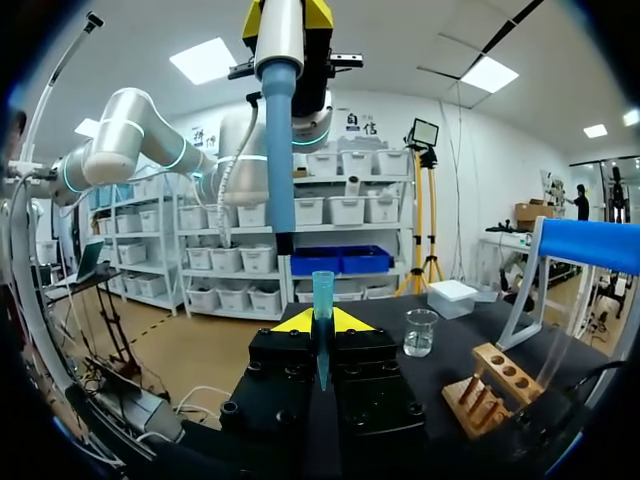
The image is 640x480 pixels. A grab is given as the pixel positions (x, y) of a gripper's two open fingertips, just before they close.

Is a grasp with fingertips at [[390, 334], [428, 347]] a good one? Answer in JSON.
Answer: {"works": false, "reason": "slips"}

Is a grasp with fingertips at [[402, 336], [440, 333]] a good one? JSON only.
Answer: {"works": true}

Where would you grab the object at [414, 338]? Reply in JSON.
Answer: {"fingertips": [[399, 327], [440, 330]]}

